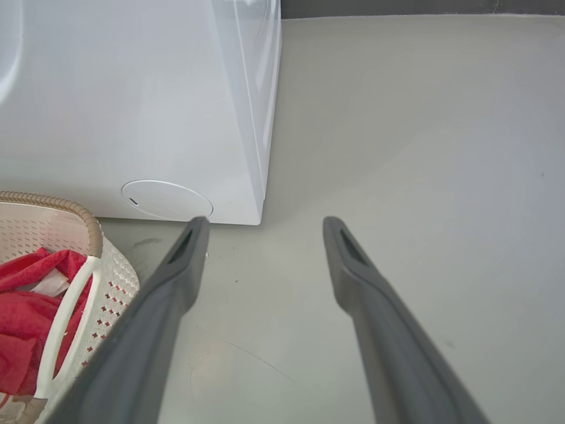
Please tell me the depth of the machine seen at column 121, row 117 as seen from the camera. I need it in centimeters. 23.4 cm
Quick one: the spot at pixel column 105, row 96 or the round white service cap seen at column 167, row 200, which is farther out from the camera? the round white service cap seen at column 167, row 200
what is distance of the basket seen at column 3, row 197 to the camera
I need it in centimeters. 31.5 cm
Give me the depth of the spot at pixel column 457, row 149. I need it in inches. 20.1 in
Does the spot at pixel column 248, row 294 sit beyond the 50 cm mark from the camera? no
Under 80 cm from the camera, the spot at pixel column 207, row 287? yes
